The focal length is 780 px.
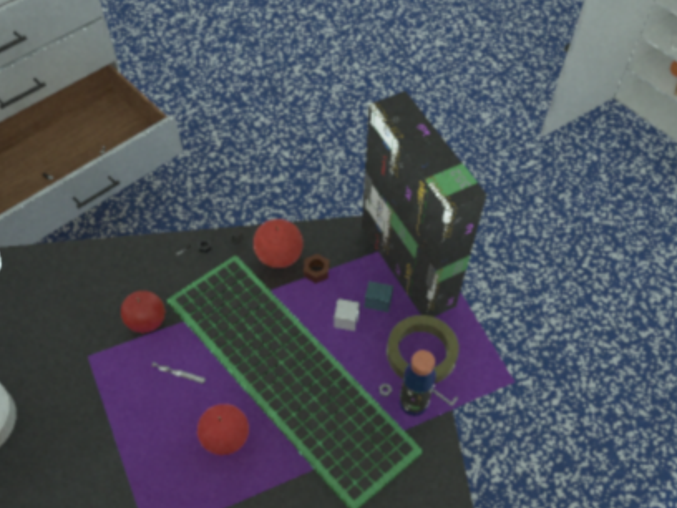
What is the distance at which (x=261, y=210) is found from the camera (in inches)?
94.41

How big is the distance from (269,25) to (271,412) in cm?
204.8

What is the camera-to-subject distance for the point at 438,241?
40.88 inches

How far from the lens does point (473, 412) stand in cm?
202.6

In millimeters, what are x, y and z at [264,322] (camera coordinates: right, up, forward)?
(-111, -105, 1184)

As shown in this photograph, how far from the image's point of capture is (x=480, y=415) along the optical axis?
202.0cm

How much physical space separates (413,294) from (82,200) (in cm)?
110.3

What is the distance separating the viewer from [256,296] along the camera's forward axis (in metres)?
1.214

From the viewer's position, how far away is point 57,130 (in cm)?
217.4

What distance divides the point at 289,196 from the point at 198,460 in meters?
1.430

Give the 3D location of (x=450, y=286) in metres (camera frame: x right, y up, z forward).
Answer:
(0.167, -0.048, 1.150)

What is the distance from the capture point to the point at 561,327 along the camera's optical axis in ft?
7.135

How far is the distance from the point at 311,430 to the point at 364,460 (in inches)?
3.40

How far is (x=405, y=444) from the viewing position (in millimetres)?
1075
